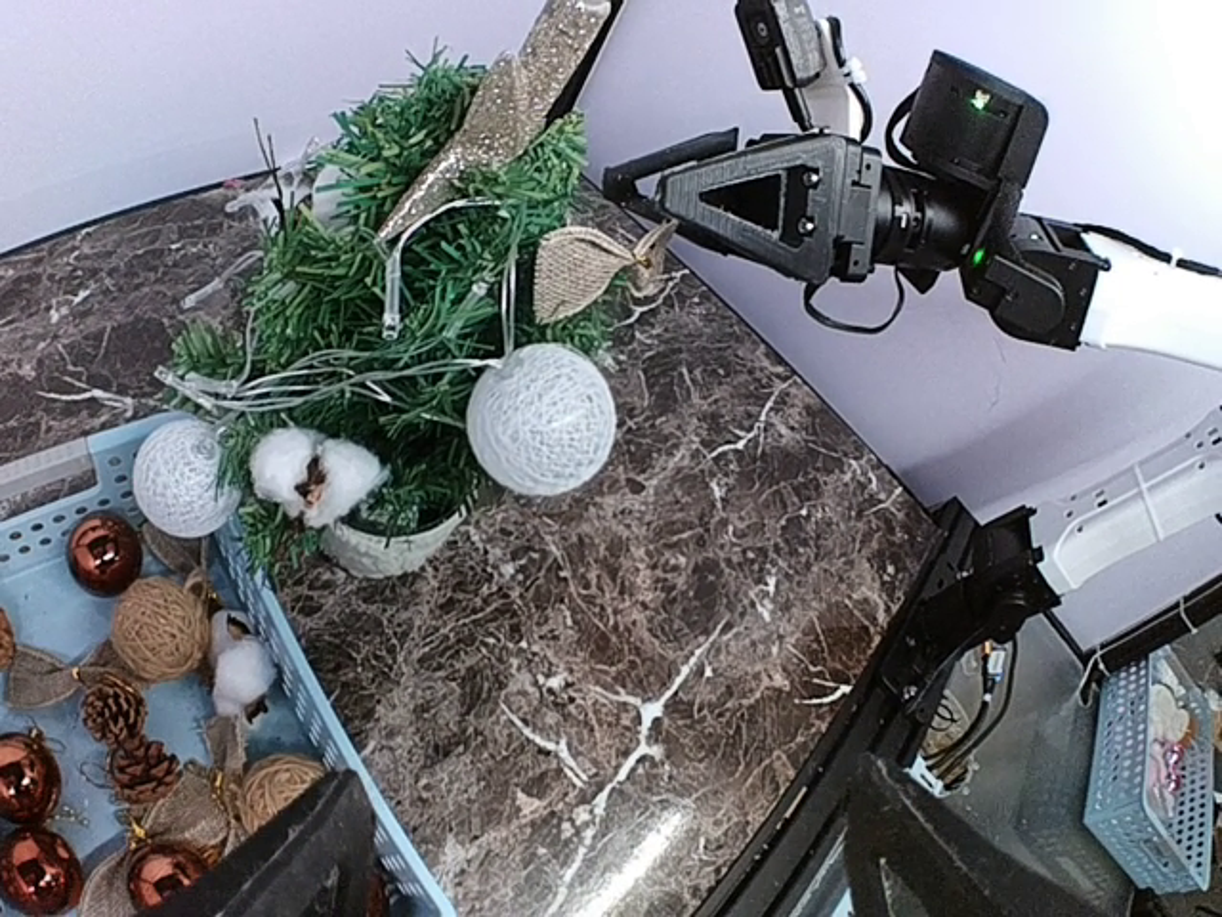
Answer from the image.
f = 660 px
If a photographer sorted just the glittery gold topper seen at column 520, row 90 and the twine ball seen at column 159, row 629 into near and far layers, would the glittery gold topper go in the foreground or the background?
The foreground
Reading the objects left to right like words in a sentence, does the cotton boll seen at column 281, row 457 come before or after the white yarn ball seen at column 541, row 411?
Before
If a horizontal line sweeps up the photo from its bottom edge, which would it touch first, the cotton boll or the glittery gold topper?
The cotton boll
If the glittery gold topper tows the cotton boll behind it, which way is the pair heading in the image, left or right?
Right
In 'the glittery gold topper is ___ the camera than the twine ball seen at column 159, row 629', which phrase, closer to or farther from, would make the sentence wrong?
Farther from
